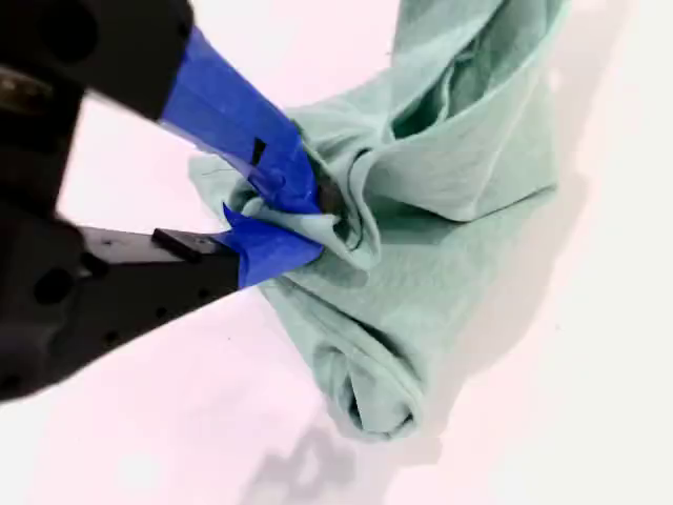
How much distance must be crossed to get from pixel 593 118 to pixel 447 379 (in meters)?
0.129

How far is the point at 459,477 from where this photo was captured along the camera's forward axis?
0.165m

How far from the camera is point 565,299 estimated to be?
16.8 centimetres

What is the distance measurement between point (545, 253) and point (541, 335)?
0.034 meters

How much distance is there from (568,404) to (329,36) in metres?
0.265

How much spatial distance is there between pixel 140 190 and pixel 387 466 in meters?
0.276

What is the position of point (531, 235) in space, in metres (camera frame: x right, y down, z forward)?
(0.066, -0.004, 0.175)

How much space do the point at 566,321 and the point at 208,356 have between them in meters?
0.181

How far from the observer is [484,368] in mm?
173

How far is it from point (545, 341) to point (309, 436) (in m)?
0.110

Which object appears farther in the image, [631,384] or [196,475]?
[196,475]

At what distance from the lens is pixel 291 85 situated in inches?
11.72

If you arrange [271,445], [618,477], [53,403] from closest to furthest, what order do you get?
[618,477] → [271,445] → [53,403]

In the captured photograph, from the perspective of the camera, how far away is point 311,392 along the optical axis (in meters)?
0.208

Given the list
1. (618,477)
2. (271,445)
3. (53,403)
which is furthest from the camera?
(53,403)

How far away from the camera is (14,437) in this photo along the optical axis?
0.310m

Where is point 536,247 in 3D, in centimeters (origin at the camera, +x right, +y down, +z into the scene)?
(6.8, 0.2, 17.5)

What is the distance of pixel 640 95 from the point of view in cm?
17.8

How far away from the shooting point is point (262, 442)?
21.2 cm

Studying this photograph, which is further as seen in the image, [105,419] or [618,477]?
[105,419]

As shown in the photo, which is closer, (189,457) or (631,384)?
(631,384)

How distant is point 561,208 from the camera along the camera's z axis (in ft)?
0.581

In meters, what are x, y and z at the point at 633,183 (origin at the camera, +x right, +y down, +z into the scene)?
(0.100, -0.024, 0.170)
